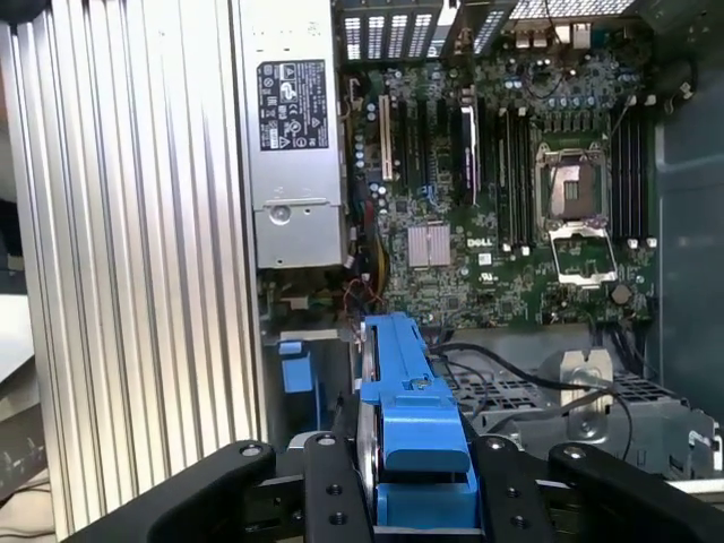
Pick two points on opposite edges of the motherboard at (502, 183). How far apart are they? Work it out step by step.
Actual size ≈ 28.7 cm
Opposite edges: (497, 55), (508, 325)
Size in the image = √((508 - 497)² + (325 - 55)²) = 270 px
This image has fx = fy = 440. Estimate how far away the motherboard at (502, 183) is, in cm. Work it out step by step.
Distance from the camera = focal length × actual size / size in the image = 440 × 28.7 / 270 = 46.8 cm
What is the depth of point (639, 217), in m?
0.47
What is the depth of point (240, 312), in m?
0.51
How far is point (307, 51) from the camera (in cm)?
31.9
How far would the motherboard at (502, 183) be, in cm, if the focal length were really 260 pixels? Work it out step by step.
Distance from the camera = focal length × actual size / size in the image = 260 × 28.7 / 270 = 27.6 cm
